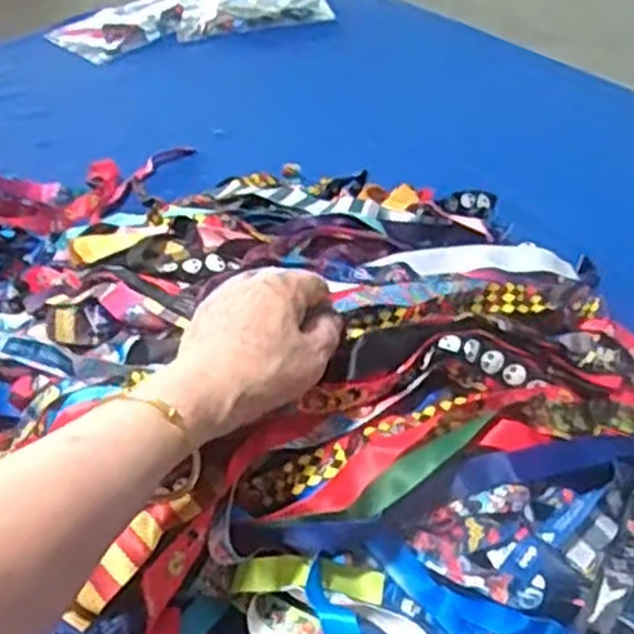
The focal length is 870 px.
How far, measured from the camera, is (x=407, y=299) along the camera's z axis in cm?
59.4

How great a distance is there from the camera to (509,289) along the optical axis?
620 millimetres

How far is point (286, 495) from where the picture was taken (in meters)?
0.529

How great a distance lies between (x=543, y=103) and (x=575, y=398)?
67.1 centimetres

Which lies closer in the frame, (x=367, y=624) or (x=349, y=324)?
(x=367, y=624)

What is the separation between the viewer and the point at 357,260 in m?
0.668

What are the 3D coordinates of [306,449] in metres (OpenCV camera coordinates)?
(-0.007, 0.083, 0.537)

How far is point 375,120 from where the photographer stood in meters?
1.135

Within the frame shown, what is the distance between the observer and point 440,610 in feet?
1.739

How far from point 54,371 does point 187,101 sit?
2.222 feet

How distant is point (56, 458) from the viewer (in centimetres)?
38.6

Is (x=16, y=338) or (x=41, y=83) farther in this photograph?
(x=41, y=83)

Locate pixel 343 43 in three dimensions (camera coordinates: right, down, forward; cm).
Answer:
(3.7, -39.9, 129.7)

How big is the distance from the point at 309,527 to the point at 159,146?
669 millimetres

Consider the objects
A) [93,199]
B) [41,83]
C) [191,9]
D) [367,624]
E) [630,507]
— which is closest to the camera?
[367,624]

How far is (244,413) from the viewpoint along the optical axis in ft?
1.552

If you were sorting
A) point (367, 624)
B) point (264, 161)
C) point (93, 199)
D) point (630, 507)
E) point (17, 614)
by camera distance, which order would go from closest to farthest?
point (17, 614) → point (367, 624) → point (630, 507) → point (93, 199) → point (264, 161)

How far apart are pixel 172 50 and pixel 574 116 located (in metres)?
0.585

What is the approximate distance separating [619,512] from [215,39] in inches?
39.31

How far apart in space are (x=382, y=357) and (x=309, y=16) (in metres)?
0.940

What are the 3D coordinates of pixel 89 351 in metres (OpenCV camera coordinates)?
(-0.154, 0.023, 0.578)

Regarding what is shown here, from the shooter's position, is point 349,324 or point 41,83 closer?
point 349,324

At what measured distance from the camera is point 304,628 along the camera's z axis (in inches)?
20.60
